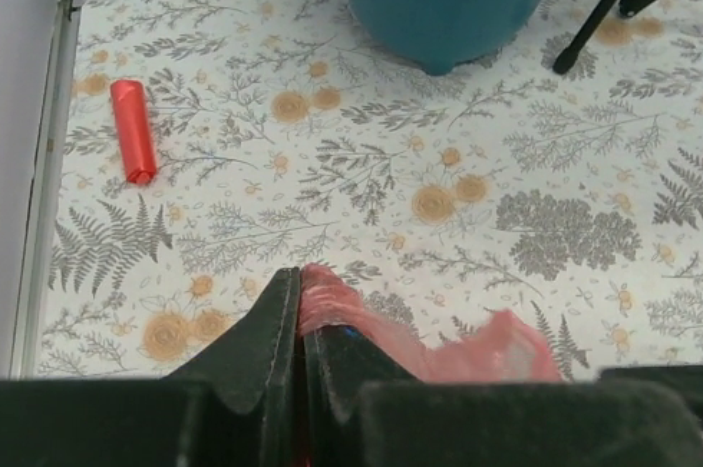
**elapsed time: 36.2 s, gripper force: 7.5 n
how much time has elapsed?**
36.2 seconds have elapsed.

**Depth estimate for the small red cylinder seen at <132, 126>, please.**
Depth: 575 mm.

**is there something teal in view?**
yes, there's a teal rounded object at the top of the photo.

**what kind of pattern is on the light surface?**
a botanical print of leaves, ferns and flowers

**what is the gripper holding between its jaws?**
a pinkish-red, thin, crinkled piece of material

